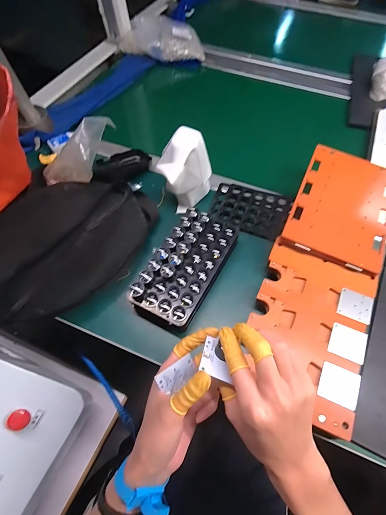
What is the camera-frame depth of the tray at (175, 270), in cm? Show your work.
Edge pixels: (212, 217), (149, 321)
True size parallel to the image plane: about 19.7 cm
Size in the image = sqrt((212 - 149)^2 + (321 - 217)^2) = 122 px
Focal length: about 260 px
Distance from the camera = focal length * true size / size in the image = 260 * 19.7 / 122 = 42.0 cm
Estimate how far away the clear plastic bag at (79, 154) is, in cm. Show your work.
Edge pixels: (104, 116), (50, 185)
True size parallel to the image plane: about 16.0 cm
Size in the image = sqrt((104 - 50)^2 + (185 - 116)^2) = 88 px
Distance from the camera = focal length * true size / size in the image = 260 * 16.0 / 88 = 47.3 cm
